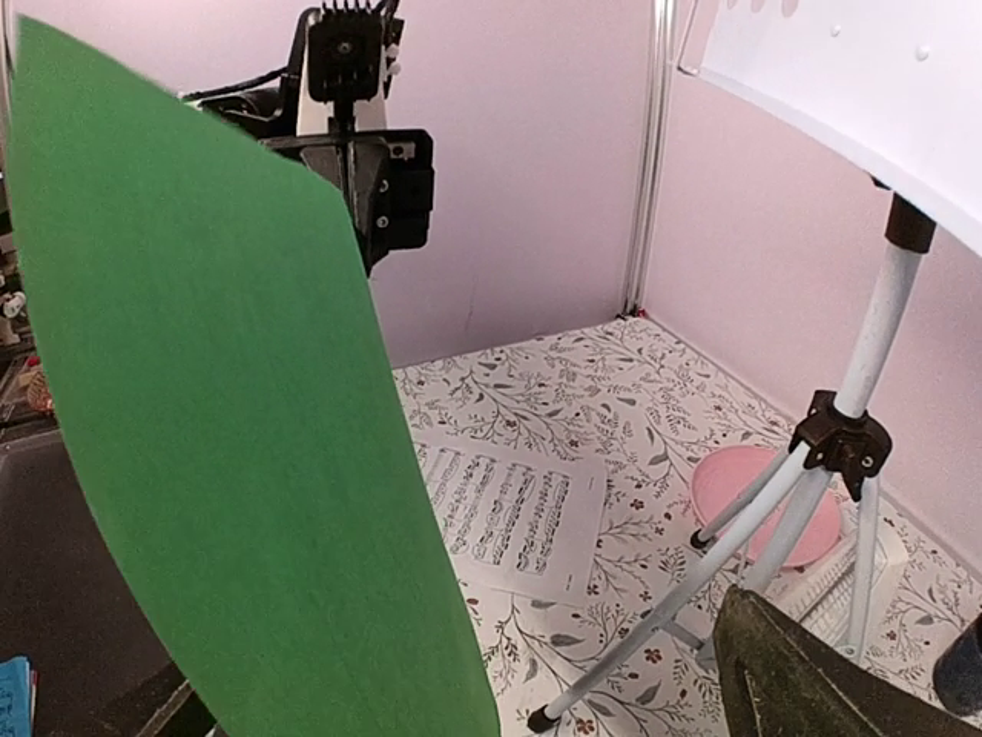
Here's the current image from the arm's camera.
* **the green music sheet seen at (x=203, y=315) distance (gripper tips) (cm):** 7.9
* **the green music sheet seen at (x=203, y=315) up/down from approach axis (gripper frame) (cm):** up by 6.3
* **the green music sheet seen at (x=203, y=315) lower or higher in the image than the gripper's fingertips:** higher
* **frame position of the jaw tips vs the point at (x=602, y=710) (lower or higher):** higher
